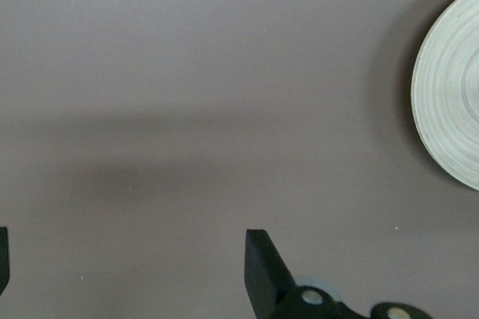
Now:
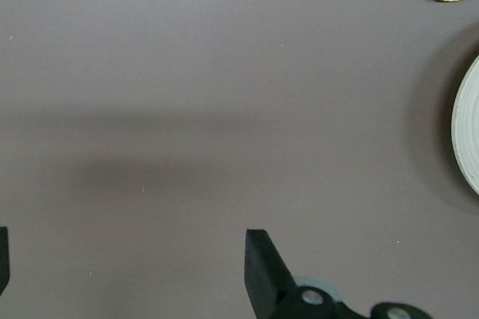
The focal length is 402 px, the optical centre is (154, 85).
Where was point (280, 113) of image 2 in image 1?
[267, 102]
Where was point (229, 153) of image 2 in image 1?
[216, 146]
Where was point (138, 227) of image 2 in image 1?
[127, 227]
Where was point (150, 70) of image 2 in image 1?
[130, 66]
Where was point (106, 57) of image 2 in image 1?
[83, 54]
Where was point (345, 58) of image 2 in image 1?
[330, 41]
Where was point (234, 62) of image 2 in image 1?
[216, 52]
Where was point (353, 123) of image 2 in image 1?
[342, 108]
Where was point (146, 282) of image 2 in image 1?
[139, 283]
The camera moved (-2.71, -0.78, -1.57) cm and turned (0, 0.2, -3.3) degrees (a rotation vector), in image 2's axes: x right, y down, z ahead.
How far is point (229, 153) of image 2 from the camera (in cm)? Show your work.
Match in image 1: (216, 146)
Lens distortion: small
Corrected for the turn = (216, 146) rotated by (0, -0.2, 3.3) degrees = (211, 149)
Shift in x = 211 − 229 = -18 px
Pixels from centre = 211 − 154 = 57 px
Depth = (focal length × move right − pixels from centre × move ahead) ÷ shift = (402 × (-2.71) − 57 × (-1.57)) ÷ (-18) = (-1089.42 − (-89.49)) ÷ (-18) = -999.93 ÷ (-18) = 55.6 cm
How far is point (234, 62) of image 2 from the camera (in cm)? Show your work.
Match in image 1: (216, 52)
Lens distortion: small
Corrected for the turn = (216, 52) rotated by (0, -0.2, 3.3) degrees = (216, 56)
Shift in x = 216 − 234 = -18 px
Pixels from centre = 216 − 154 = 62 px
Depth = (focal length × move right − pixels from centre × move ahead) ÷ shift = (402 × (-2.71) − 62 × (-1.57)) ÷ (-18) = (-1089.42 − (-97.34)) ÷ (-18) = -992.08 ÷ (-18) = 55.1 cm
